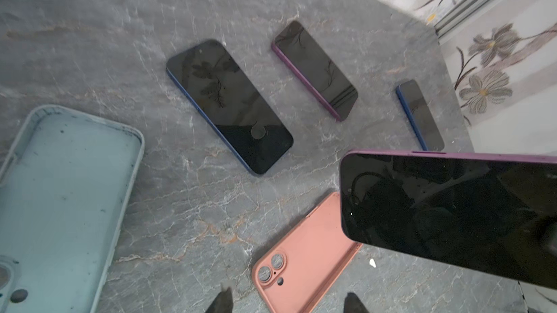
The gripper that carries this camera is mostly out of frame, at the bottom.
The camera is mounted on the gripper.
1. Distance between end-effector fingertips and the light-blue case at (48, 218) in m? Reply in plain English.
Something like 0.188 m.
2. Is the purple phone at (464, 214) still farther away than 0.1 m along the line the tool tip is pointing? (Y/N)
N
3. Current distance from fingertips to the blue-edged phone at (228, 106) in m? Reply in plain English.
roughly 0.204 m
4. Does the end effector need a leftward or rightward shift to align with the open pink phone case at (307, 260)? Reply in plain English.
The answer is right.
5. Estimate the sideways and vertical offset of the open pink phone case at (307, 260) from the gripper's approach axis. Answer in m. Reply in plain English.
Go 0.024 m to the right and 0.110 m down.
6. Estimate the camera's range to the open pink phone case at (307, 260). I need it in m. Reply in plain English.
Depth: 0.256 m.
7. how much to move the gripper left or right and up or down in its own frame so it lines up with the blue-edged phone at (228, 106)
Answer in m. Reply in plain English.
Aligning the claw with the blue-edged phone at (228, 106) in the gripper frame takes 0.062 m to the left and 0.037 m up.
